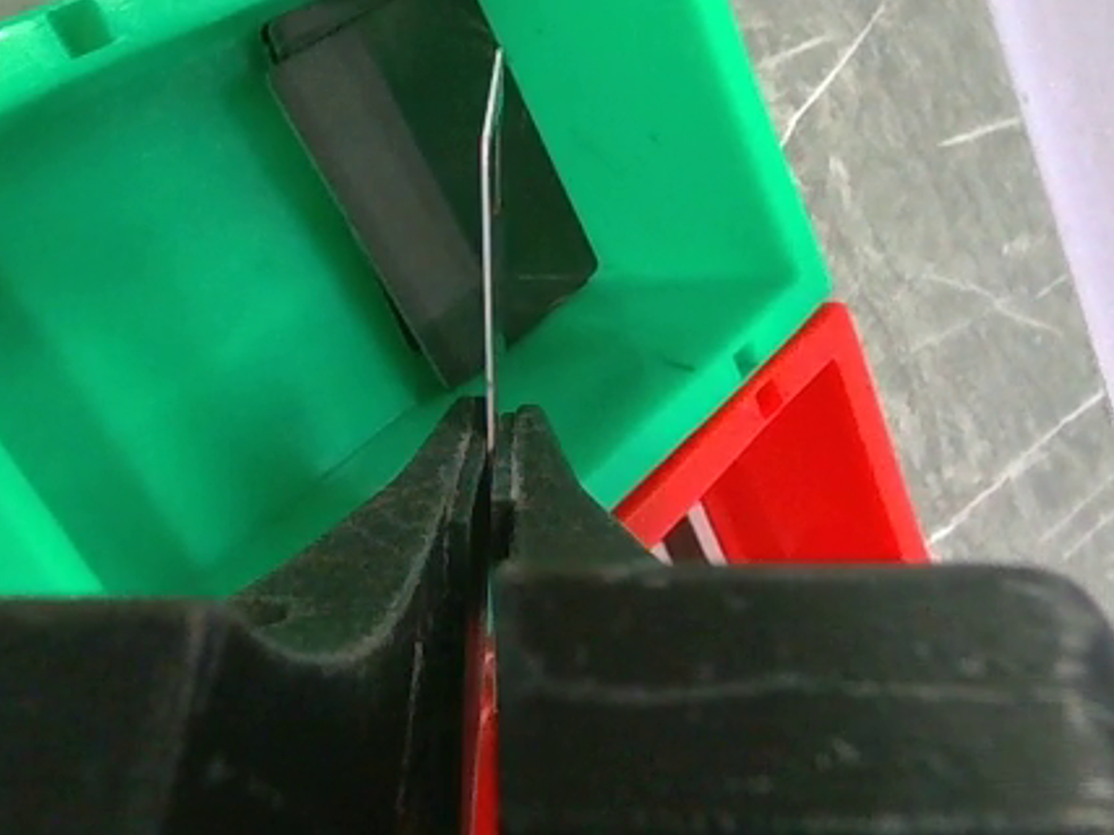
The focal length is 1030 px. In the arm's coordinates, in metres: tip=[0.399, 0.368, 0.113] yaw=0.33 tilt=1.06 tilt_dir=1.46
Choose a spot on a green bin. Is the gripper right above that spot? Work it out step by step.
Green bin: pixel (53, 288)
Where the gripper would land: (250, 378)
Offset right in the image: about -0.042 m
Offset up in the image: about 0.020 m
Image right, in the arm's axes = (cos(yaw), sin(yaw)) = (cos(0.33), sin(0.33)) = (0.946, 0.324)
Image up, in the arm's axes = (-sin(yaw), cos(yaw)) = (-0.324, 0.946)
Move = offset right * image right + offset up * image up = -0.042 * (0.946, 0.324) + 0.020 * (-0.324, 0.946) = (-0.046, 0.005) m
Target = tip + move = (0.399, 0.368) + (-0.046, 0.005) = (0.353, 0.373) m
Distance to move = sqrt((-0.046)^2 + 0.005^2) = 0.046 m
Lined up (within 0.02 m)? 0.046 >= 0.02, so no
